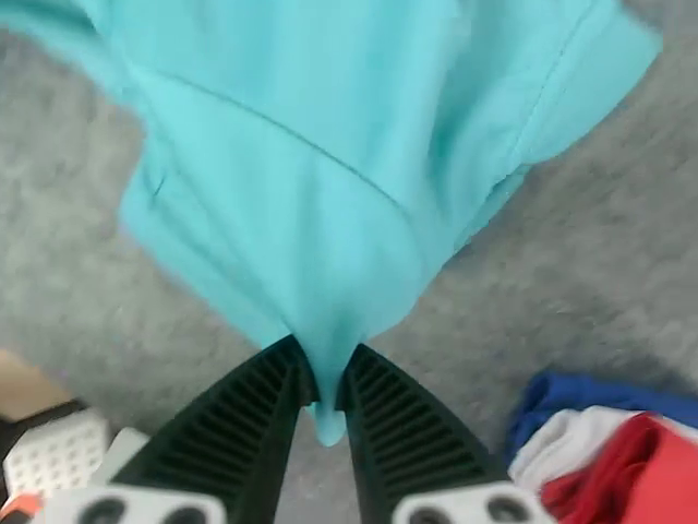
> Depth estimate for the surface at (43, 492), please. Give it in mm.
246 mm
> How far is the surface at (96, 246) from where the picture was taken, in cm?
22.2 cm
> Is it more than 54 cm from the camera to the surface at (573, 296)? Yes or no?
No
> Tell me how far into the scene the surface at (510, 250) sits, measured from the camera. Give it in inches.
8.9 in
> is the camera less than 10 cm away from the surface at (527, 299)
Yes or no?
No
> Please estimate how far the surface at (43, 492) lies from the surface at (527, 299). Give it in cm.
25.9 cm
